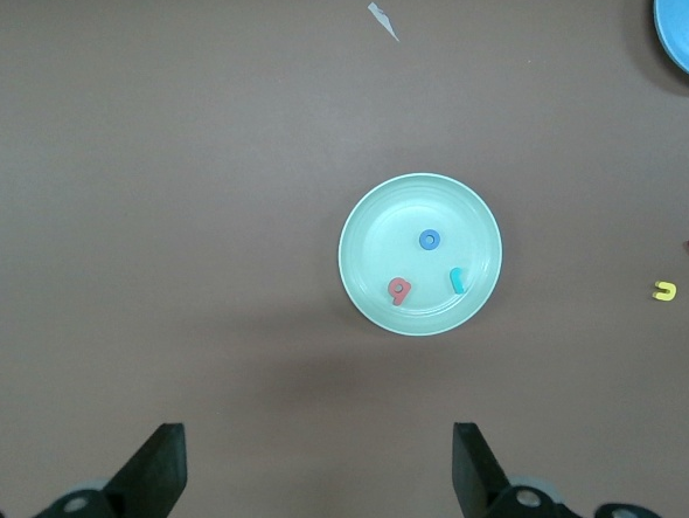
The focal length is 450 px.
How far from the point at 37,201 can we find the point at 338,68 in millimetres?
404

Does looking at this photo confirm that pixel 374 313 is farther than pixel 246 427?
No

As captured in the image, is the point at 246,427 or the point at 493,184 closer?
the point at 493,184

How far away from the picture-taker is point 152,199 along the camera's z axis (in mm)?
560

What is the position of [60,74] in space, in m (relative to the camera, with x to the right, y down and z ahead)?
(-0.341, -0.221, 0.542)

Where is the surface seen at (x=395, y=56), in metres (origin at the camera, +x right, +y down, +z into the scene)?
(0.061, -0.242, 0.540)

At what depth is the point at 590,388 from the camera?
1.931 feet

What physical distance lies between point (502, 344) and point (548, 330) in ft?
0.202

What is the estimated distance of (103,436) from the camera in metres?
0.596

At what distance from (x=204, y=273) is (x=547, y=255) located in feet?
1.420

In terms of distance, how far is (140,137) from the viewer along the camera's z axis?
551mm

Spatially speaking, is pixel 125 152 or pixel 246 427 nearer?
pixel 125 152

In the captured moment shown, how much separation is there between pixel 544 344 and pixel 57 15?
720mm

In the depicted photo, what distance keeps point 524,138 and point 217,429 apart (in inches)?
21.26

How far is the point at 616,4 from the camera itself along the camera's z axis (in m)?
0.532

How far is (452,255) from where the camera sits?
1.851ft

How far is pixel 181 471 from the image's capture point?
0.149 meters

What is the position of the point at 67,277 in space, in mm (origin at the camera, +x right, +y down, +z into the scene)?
(-351, 24, 572)

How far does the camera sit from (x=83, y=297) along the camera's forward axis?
0.575 metres

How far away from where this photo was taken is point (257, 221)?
1.848ft

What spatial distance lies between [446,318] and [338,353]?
0.476 feet
